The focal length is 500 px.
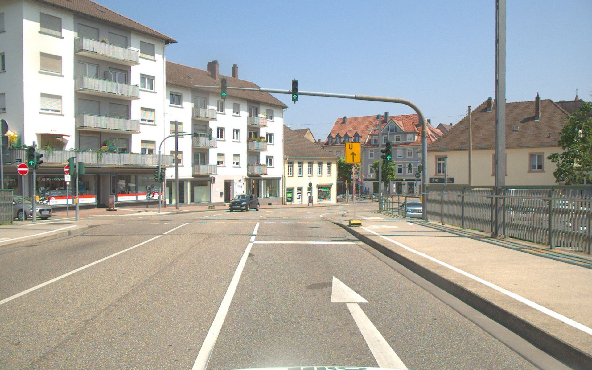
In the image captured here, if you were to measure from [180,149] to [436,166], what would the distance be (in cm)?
2860

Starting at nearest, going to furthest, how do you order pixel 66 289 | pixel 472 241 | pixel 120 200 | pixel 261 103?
1. pixel 66 289
2. pixel 472 241
3. pixel 120 200
4. pixel 261 103

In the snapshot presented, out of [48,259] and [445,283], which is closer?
[445,283]

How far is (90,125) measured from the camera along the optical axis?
39211mm

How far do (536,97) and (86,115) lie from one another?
44.6 m

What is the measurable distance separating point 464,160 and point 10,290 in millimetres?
52687

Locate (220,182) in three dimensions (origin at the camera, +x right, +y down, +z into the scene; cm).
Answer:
(-900, -1, 5572)

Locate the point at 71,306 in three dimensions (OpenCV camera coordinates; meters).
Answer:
(-2.93, 1.51, 6.35)

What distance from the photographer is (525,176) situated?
51.3 meters

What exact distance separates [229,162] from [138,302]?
5110 cm

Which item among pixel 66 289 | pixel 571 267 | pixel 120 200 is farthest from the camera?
pixel 120 200

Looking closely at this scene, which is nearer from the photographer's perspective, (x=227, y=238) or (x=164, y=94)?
(x=227, y=238)

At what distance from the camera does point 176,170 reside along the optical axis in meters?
43.7

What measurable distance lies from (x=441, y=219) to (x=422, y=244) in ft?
20.2

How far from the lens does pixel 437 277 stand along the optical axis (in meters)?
8.17

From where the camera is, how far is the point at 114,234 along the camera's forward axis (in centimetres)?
1687

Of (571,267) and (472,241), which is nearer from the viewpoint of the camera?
(571,267)

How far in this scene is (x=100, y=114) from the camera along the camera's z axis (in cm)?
4123

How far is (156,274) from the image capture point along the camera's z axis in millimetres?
8592

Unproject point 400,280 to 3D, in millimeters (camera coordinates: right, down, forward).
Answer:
(1648, 1552, 8276)

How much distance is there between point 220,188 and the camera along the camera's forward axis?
55711 millimetres

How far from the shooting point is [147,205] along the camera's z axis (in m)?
45.4

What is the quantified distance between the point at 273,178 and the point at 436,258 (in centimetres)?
5520
